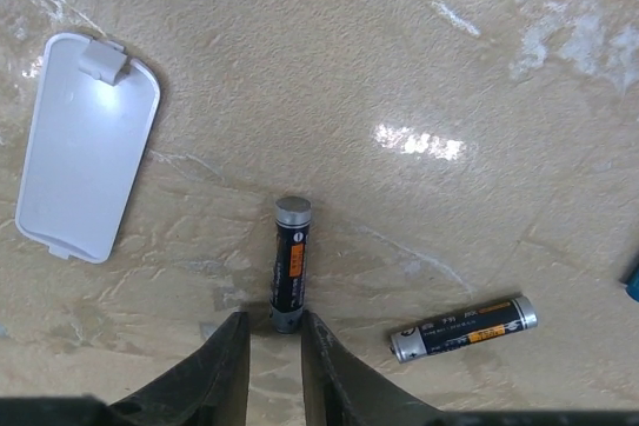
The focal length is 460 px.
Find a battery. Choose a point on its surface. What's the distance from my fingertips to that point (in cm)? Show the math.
Where the fingertips would meet: pixel (274, 323), depth ≈ 14.9 cm
Battery: pixel (446, 333), depth ≈ 14.1 cm
Ahead = object depth - fingertip depth = 14.1 - 14.9 = -0.8 cm
Right of the fingertips ≈ 5.3 cm
Down from the fingertips ≈ 0.2 cm
Straight-line distance = √(ahead² + right² + down²) = √((-0.8)² + 5.3² + 0.2²) = 5.4 cm
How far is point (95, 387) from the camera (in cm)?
17.4
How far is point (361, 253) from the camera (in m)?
0.135
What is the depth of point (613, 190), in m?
0.120
